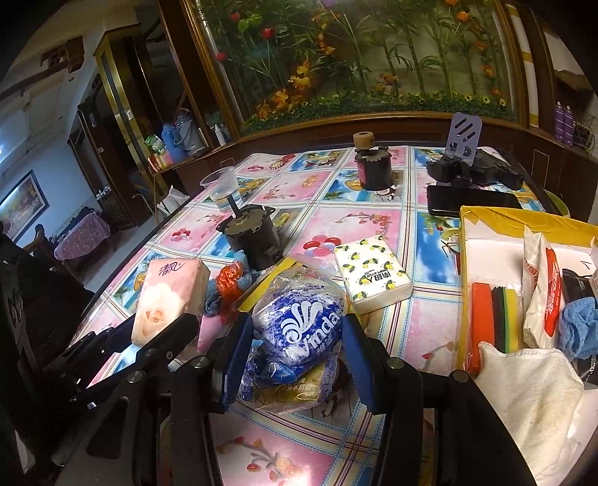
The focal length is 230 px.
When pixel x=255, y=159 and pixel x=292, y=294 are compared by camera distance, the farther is pixel x=255, y=159.
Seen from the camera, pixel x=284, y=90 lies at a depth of 43.3 inches.
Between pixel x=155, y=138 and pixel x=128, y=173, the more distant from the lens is pixel x=128, y=173.
